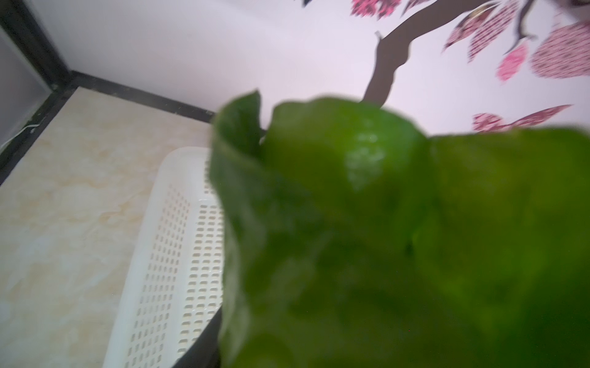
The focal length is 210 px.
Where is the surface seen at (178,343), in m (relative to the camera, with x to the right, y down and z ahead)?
(-0.163, 0.216, 0.280)

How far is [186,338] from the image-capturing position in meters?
0.284

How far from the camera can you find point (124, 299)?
205mm

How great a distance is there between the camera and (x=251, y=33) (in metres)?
0.337

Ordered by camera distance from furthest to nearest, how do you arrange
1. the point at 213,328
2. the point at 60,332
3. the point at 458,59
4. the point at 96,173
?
the point at 458,59, the point at 96,173, the point at 60,332, the point at 213,328

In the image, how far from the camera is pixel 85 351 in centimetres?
25.1

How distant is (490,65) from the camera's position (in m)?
0.368

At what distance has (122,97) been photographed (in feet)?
1.346

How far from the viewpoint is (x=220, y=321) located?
6.8 cm

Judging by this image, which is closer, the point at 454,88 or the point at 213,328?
the point at 213,328

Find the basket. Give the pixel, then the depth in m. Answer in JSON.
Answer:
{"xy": [166, 255], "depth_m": 0.273}

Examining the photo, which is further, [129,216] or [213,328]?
[129,216]

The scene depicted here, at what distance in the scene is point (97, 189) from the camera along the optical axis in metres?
0.321

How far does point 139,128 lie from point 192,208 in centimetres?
17.9

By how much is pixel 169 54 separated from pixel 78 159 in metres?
0.220

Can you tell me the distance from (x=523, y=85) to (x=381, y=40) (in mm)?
309

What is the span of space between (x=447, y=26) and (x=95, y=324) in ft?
2.077

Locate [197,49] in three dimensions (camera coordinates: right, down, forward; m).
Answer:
(-0.176, -0.205, 0.358)
